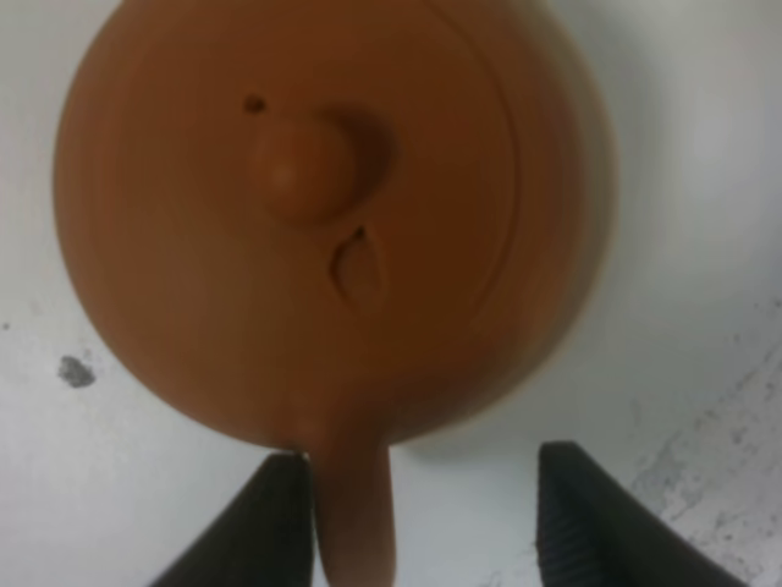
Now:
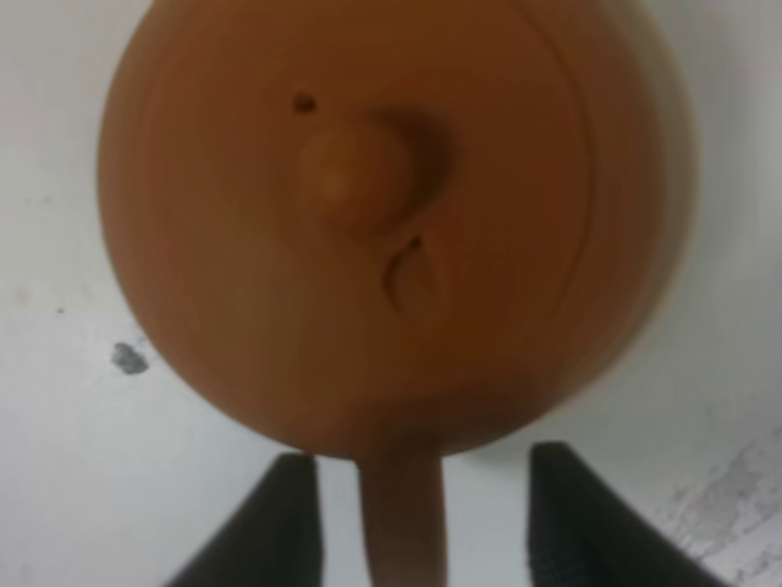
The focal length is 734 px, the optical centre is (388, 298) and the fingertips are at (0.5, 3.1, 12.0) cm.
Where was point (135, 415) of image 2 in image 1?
[83, 428]
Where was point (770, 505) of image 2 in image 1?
[694, 493]
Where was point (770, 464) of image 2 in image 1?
[693, 453]
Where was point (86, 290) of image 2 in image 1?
[31, 304]
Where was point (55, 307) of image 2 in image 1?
[2, 322]
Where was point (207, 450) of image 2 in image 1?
[159, 459]
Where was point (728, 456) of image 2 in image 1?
[655, 447]
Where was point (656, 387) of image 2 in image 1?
[586, 383]
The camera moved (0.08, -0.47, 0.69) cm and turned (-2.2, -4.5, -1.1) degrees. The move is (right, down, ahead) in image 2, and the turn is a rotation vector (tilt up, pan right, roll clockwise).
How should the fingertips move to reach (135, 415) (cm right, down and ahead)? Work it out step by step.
Match in image 1: (83, 428)
Lens distortion: small
With the camera's turn undone = (83, 428) rotated by (2.2, 4.5, 1.1) degrees = (148, 391)
Disparity in y = 391 - 415 = -24 px
Pixels from centre = 391 - 298 = 93 px
Depth = (focal length * move down - pixels from centre * move ahead) / disparity = (734 * (-0.47) - 93 * 0.69) / (-24) = (-344.98 - 64.17) / (-24) = -409.15 / (-24) = 17.0 cm
Right of the camera = (x - centre x) * depth / focal length = (135 - 388) * 17.0 / 734 = -5.9 cm
Down from the camera = (y - centre y) * depth / focal length = (415 - 298) * 17.0 / 734 = 2.7 cm
Offset = (right, down, depth) - fingertips = (-5.9, 2.7, 17.0) - (0.5, 3.1, 12.0) = (-6.4, -0.4, 5.0) cm
Between the fingers? no
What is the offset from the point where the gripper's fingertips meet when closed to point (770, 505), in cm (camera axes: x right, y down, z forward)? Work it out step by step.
Match in image 1: (694, 493)
Lens distortion: small
With the camera's turn undone = (694, 493) rotated by (2.2, 4.5, 1.1) degrees = (757, 476)
Disparity in y = 476 - 505 = -29 px
Pixels from centre = 476 - 298 = 178 px
Depth = (focal length * move down - pixels from centre * move ahead) / disparity = (734 * (-0.47) - 178 * 0.69) / (-29) = (-344.98 - 122.82) / (-29) = -467.8 / (-29) = 16.1 cm
Right of the camera = (x - centre x) * depth / focal length = (770 - 388) * 16.1 / 734 = 8.4 cm
Down from the camera = (y - centre y) * depth / focal length = (505 - 298) * 16.1 / 734 = 4.5 cm
Offset = (right, down, depth) - fingertips = (8.4, 4.5, 16.1) - (0.5, 3.1, 12.0) = (7.9, 1.4, 4.1) cm
Between the fingers? no
